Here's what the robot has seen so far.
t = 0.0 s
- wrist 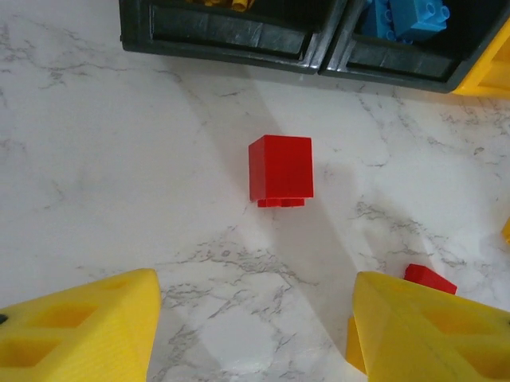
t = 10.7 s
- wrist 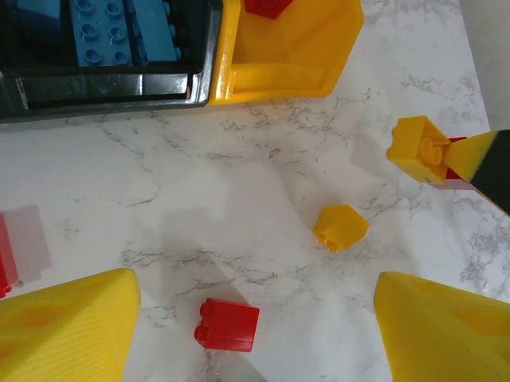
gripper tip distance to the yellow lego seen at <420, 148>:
7 inches
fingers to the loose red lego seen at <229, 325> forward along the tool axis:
3 inches
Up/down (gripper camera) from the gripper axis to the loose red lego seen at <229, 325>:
down
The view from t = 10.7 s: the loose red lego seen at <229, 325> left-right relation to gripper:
left
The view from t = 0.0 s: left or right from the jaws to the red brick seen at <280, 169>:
right
